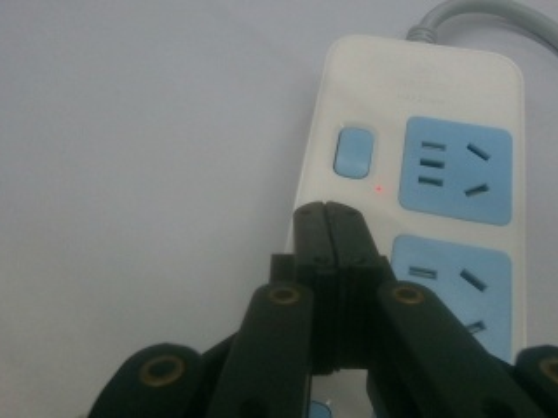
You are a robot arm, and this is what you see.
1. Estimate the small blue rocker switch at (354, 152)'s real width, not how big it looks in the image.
1.1 centimetres
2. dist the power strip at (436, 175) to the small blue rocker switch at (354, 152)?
2.7 centimetres
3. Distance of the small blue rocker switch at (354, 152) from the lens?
12.4 centimetres
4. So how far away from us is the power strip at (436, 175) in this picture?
12.0 centimetres
